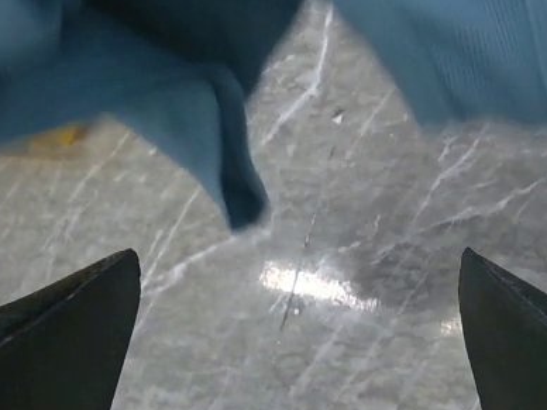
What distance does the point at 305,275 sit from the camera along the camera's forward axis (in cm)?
42.0

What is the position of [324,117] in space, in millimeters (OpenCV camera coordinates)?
(43, -73, 460)

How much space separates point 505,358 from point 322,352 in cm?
29.3

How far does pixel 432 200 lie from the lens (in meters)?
0.39

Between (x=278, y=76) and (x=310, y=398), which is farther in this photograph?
(x=278, y=76)

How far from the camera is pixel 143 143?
556 mm

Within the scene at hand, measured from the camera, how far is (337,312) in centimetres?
39.7

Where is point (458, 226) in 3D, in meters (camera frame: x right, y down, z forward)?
(0.128, 0.015, 0.374)

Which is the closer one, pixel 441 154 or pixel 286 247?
pixel 441 154

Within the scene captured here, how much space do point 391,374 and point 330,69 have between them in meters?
0.26

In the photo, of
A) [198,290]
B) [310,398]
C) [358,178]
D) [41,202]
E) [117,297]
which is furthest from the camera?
[41,202]

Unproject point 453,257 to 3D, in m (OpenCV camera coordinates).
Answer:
(0.122, 0.035, 0.369)

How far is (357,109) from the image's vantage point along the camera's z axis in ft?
1.47

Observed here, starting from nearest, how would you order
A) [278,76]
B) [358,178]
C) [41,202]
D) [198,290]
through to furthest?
1. [358,178]
2. [198,290]
3. [278,76]
4. [41,202]

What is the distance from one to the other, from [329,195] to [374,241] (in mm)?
56

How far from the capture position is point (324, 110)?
1.516ft

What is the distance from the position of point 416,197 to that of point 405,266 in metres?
0.05

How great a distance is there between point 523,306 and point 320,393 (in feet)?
1.00

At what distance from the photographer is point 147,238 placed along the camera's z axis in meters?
0.51

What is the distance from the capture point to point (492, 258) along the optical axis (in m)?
0.36

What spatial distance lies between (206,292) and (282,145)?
0.14 meters

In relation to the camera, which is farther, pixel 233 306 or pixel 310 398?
pixel 233 306

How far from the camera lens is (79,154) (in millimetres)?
597
